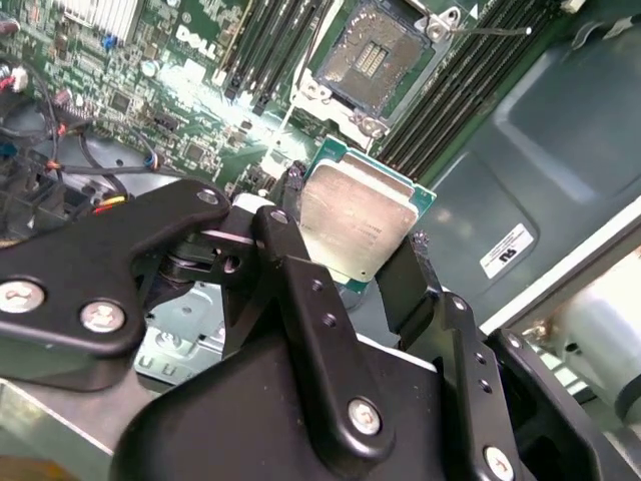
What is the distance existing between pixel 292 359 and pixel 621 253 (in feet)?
0.494

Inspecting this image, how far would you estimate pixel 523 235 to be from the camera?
20.1cm

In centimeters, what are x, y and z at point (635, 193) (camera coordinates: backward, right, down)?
(-15.6, 12.6, -1.7)

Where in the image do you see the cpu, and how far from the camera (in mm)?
[357, 226], 147 mm

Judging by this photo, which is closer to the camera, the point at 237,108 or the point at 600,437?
the point at 600,437

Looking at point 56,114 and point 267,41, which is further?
point 56,114

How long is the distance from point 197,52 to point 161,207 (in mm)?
201

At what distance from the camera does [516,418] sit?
4.04 inches

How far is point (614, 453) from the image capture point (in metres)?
0.088

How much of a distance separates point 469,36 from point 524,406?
22.7 cm

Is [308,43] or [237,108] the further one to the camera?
[237,108]

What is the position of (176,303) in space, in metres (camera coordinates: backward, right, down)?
(-0.268, -0.096, 0.044)

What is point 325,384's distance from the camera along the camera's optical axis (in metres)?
0.065

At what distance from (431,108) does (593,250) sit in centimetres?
15.2

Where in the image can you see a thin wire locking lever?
(492,31)

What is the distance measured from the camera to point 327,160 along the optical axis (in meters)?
0.139

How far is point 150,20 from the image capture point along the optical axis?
244 mm

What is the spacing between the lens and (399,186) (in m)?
0.146

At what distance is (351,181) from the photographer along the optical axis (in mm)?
139
